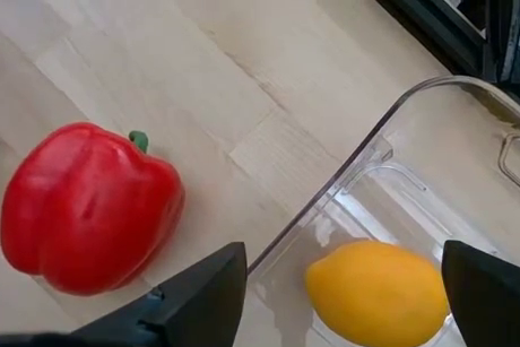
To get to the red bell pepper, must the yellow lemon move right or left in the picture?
left
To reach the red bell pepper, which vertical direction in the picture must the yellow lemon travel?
up
